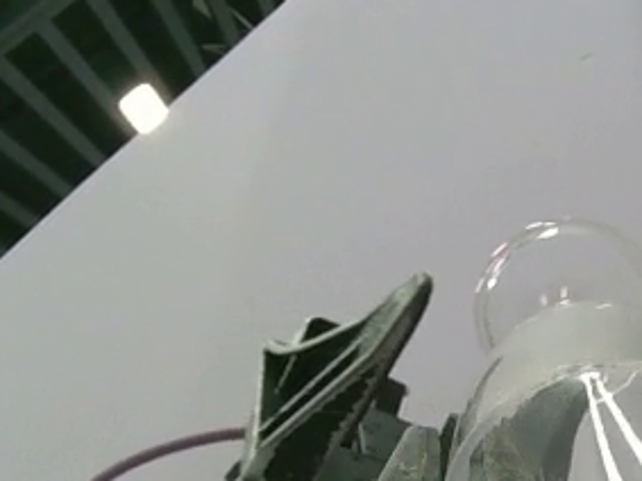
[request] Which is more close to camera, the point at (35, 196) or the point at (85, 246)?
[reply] the point at (85, 246)
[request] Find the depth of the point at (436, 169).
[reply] 75.6 centimeters
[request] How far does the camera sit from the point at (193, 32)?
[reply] 290.8 centimeters
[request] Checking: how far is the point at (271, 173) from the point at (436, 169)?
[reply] 14.0 centimeters
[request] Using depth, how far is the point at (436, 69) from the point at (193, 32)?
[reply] 223.6 centimeters
